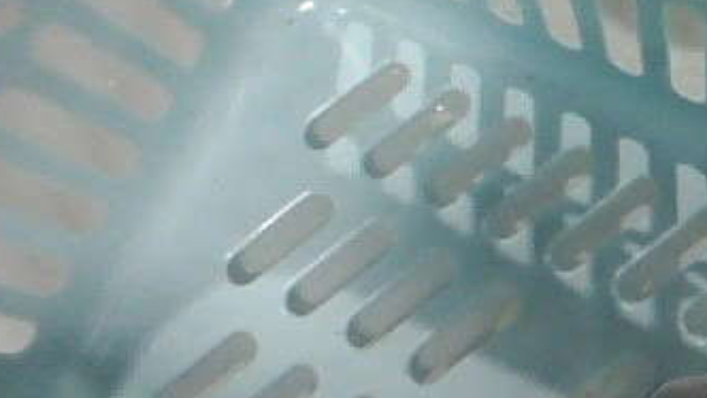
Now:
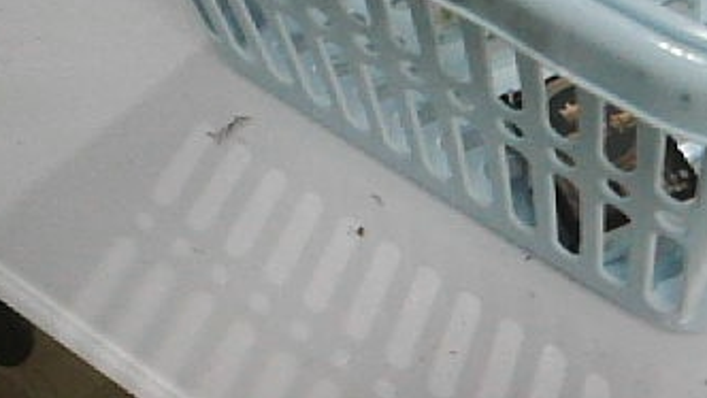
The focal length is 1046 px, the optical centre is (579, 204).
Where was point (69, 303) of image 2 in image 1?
out of view
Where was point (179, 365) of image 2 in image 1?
out of view
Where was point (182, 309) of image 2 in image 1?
out of view
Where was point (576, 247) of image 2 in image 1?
out of view
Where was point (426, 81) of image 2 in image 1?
out of view
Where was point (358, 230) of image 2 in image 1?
out of view
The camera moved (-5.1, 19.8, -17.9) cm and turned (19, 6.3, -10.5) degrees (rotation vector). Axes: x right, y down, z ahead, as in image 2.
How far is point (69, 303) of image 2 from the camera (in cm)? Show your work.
Match in image 1: out of view, so can't triangulate
Estimated depth ≈ 38.4 cm
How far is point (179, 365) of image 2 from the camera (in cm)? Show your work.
Match in image 1: out of view, so can't triangulate
Estimated depth ≈ 37.3 cm
